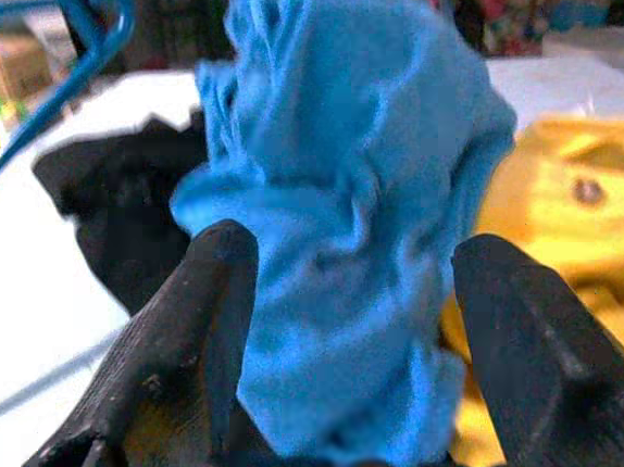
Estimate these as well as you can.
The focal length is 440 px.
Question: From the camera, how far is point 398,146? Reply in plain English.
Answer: It's roughly 7.5 inches from the lens.

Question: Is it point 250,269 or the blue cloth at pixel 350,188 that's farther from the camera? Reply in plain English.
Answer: That would be the blue cloth at pixel 350,188.

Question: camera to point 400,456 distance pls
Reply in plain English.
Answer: Somewhere near 6.4 inches.

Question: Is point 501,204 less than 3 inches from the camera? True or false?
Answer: False.

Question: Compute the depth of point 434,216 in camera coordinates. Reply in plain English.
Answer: Depth: 7.9 inches.

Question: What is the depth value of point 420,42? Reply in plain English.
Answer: I'd say 7.5 inches.

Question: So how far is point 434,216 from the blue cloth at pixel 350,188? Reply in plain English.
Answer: Roughly 1.6 inches in a straight line.

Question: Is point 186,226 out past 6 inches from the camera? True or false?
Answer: True.

